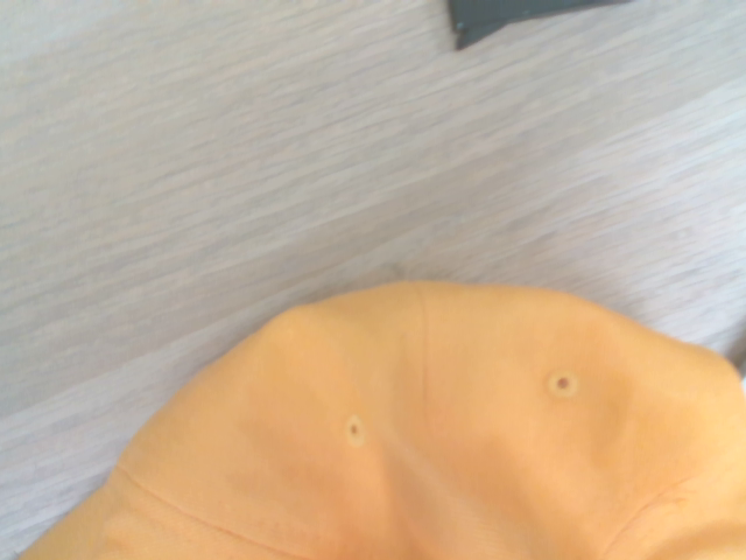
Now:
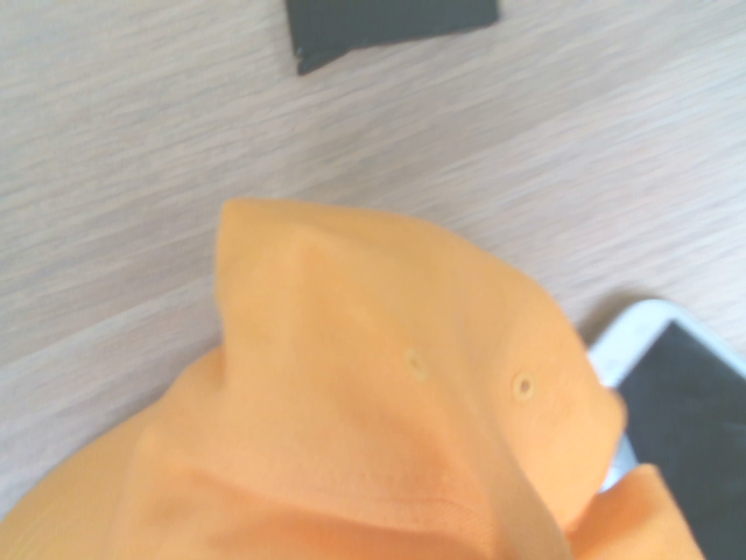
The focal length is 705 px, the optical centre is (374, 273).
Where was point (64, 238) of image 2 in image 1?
[227, 219]
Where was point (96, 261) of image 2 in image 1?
[256, 242]
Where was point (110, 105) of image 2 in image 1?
[271, 86]
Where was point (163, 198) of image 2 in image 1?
[321, 178]
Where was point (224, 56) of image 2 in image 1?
[383, 32]
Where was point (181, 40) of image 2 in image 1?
[340, 17]
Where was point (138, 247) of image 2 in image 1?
[296, 227]
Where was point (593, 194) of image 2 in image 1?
out of view
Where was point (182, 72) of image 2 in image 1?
[341, 50]
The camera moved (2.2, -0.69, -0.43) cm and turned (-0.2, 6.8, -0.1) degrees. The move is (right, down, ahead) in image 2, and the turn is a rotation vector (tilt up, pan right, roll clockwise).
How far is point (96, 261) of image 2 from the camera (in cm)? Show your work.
In image 1: (256, 242)
Lens distortion: small
With the camera's turn undone = (256, 242) rotated by (0.2, -6.8, 0.1) degrees = (168, 238)
Parallax in x = 168 - 96 = 72 px
Pixels from centre = 168 - 374 = -206 px
Depth = (focal length × move right - pixels from centre × move ahead) / parallax = (705 × 2.2 - (-206) × (-0.43)) / 72 = (1551 - 88.58) / 72 = 1462.42 / 72 = 20.3 cm
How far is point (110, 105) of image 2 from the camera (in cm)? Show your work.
In image 1: (271, 86)
Lens distortion: small
With the camera's turn undone = (271, 86) rotated by (0.2, -6.8, 0.1) degrees = (184, 78)
Parallax in x = 184 - 110 = 74 px
Pixels from centre = 184 - 374 = -190 px
Depth = (focal length × move right - pixels from centre × move ahead) / parallax = (705 × 2.2 - (-190) × (-0.43)) / 74 = (1551 - 81.7) / 74 = 1469.3 / 74 = 19.9 cm
